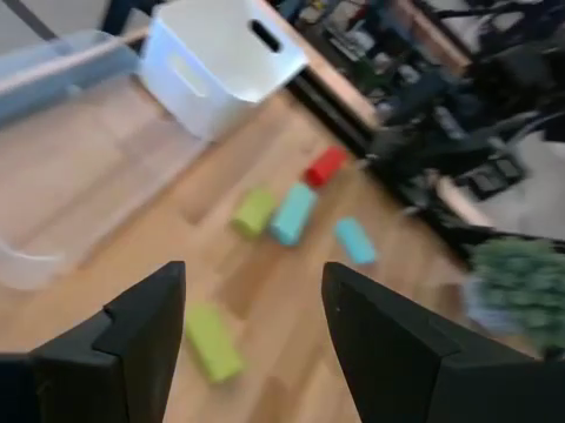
Imagine walking toward the camera from a point far beyond both objects along its line of sight. Which would you reach first, the yellow-green block @ (208, 336) or the red block @ (319, 174)?
Answer:
the red block
Using a camera frame where z increases straight out from the lens, is the z value of the red block @ (319, 174) smaller than that of the yellow-green block @ (208, 336)?
Answer:
no
A list of the two items meant to run from left to right was accidentally written right to left. Which item heads that mistaken list, the yellow-green block @ (208, 336) or the red block @ (319, 174)?
Answer:
the red block
Is it false or true that the yellow-green block @ (208, 336) lies on the side of the red block @ (319, 174) opposite the left?
Answer:
false
Viewing this photo on a small screen that starts at the top and scrolls down, which of the red block @ (319, 174) or the yellow-green block @ (208, 336) comes into view last?
Answer:
the yellow-green block
